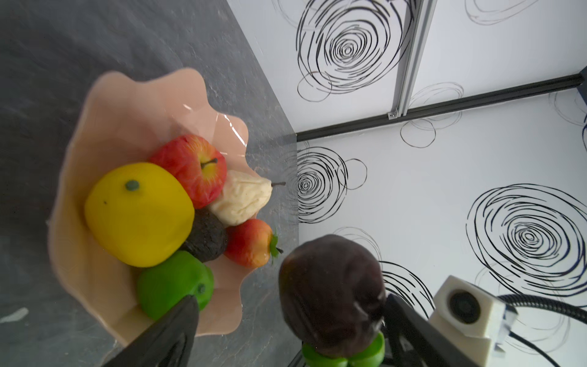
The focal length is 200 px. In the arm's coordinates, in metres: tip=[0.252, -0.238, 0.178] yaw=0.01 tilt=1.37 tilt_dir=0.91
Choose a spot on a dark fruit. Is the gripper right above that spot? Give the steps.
Dark fruit: pixel (330, 292)
Spot straight below the gripper: (290, 305)
Error right in the picture ≈ -0.001 m
Error up in the picture ≈ 0.005 m
Picture right, in the arm's axes = (cos(yaw), sin(yaw)) = (cos(0.01), sin(0.01)) = (1.000, 0.010)
Picture up, in the arm's axes = (-sin(yaw), cos(yaw)) = (-0.010, 1.000)
Move = error right × picture right + error up × picture up = -0.001 × (1.000, 0.010) + 0.005 × (-0.010, 1.000) = (-0.001, 0.005) m
Goal = tip + move = (0.252, -0.238) + (-0.001, 0.005) = (0.251, -0.233) m
Distance to move = √((-0.001)² + 0.005²) = 0.005 m
Lined up (within 0.02 m)? 0.005 < 0.02, so yes
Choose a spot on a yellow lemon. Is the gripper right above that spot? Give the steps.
Yellow lemon: pixel (140, 213)
Spot straight below the gripper: (290, 305)
Error right in the picture ≈ -0.017 m
Error up in the picture ≈ 0.045 m
Picture right, in the arm's axes = (cos(yaw), sin(yaw)) = (cos(0.01), sin(0.01)) = (1.000, 0.010)
Picture up, in the arm's axes = (-sin(yaw), cos(yaw)) = (-0.010, 1.000)
Move = error right × picture right + error up × picture up = -0.017 × (1.000, 0.010) + 0.045 × (-0.010, 1.000) = (-0.017, 0.045) m
Goal = tip + move = (0.252, -0.238) + (-0.017, 0.045) = (0.235, -0.193) m
Distance to move = √((-0.017)² + 0.045²) = 0.048 m
Lined up (within 0.02 m)? 0.048 ≥ 0.02, so no
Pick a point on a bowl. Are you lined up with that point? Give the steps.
Bowl: pixel (127, 95)
Spot straight below the gripper: (290, 305)
Error right in the picture ≈ -0.029 m
Error up in the picture ≈ 0.131 m
Picture right, in the arm's axes = (cos(yaw), sin(yaw)) = (cos(0.01), sin(0.01)) = (1.000, 0.010)
Picture up, in the arm's axes = (-sin(yaw), cos(yaw)) = (-0.010, 1.000)
Move = error right × picture right + error up × picture up = -0.029 × (1.000, 0.010) + 0.131 × (-0.010, 1.000) = (-0.030, 0.131) m
Goal = tip + move = (0.252, -0.238) + (-0.030, 0.131) = (0.222, -0.107) m
Distance to move = √((-0.030)² + 0.131²) = 0.134 m
Lined up (within 0.02 m)? 0.134 ≥ 0.02, so no
